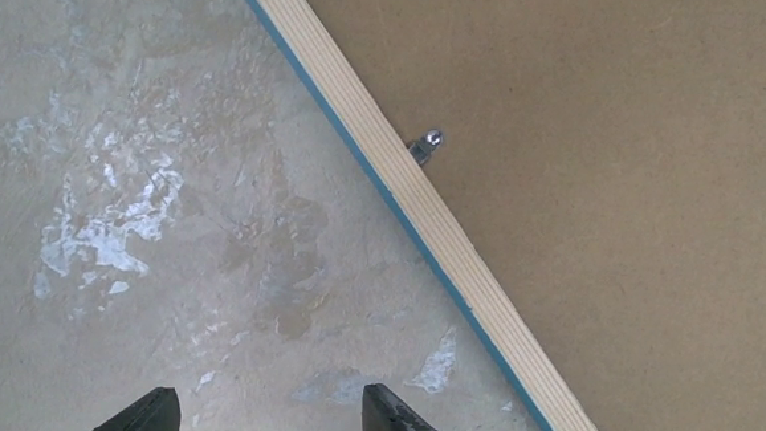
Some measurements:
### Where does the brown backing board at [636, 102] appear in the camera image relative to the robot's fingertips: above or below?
Above.

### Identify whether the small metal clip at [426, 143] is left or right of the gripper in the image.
Right.

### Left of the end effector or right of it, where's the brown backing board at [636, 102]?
Right.

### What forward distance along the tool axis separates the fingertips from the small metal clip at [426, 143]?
117 mm.

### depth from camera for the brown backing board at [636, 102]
219 mm.

